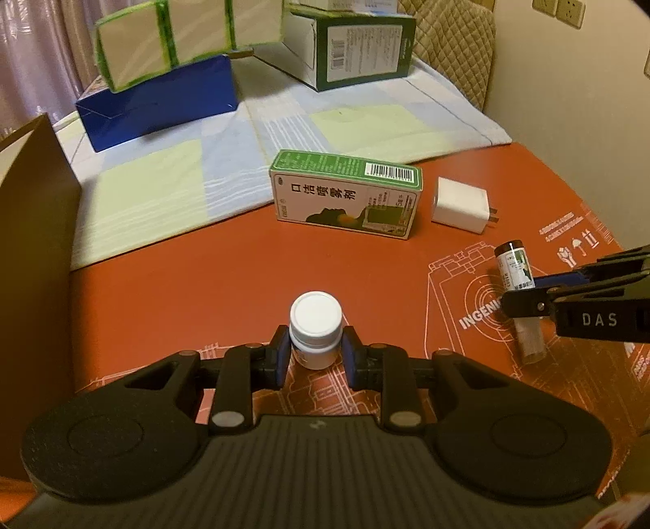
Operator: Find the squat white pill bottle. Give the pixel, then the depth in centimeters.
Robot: (315, 326), 13.3cm
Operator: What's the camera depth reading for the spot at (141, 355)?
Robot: 18.4cm, roughly.
